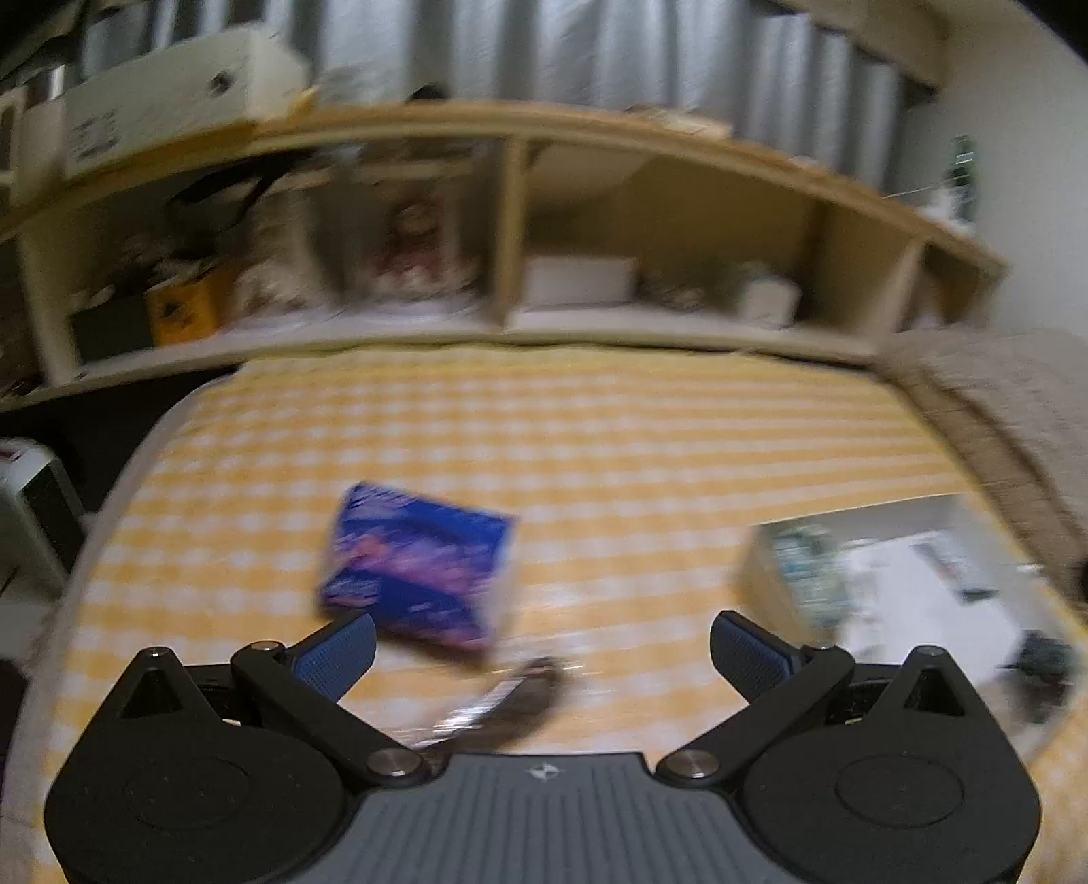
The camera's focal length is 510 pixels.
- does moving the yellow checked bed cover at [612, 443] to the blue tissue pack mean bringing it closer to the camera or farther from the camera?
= closer
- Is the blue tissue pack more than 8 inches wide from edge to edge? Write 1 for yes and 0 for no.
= 0
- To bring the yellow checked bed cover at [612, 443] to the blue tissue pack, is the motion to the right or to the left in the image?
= left
